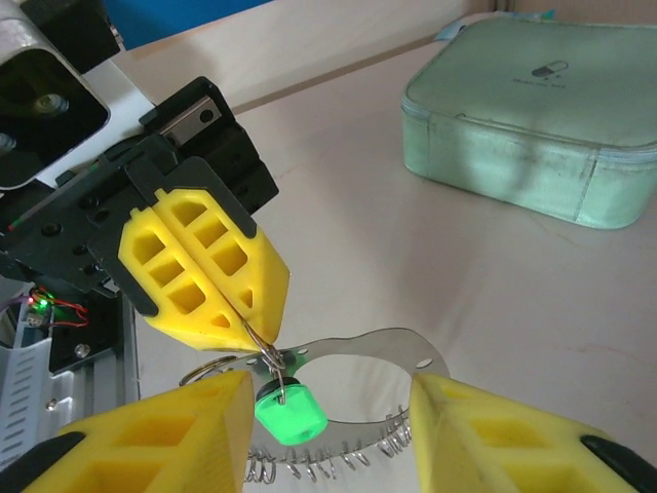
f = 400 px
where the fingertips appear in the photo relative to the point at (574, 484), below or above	Above
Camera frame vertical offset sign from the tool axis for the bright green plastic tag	Down
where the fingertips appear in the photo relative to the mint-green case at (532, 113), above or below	Below
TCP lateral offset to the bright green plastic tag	Left: 0.013 meters
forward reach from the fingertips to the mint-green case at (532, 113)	0.323 meters
